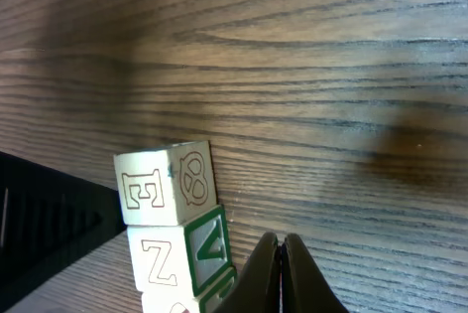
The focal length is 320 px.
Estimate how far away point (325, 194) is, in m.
0.13
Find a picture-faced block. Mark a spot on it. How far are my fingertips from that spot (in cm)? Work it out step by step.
Where the fingertips would meet: at (277, 251), depth ≈ 9.5 cm
Picture-faced block: at (166, 182), depth ≈ 12.5 cm
Forward = object depth - fingertip depth = 12.5 - 9.5 = 3.0 cm
Right of the fingertips ≈ -4.3 cm
Down from the fingertips ≈ -1.6 cm
Straight-line distance = √(forward² + right² + down²) = √(3.0² + (-4.3)² + (-1.6)²) = 5.5 cm
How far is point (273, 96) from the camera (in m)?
0.14
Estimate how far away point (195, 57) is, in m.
0.15
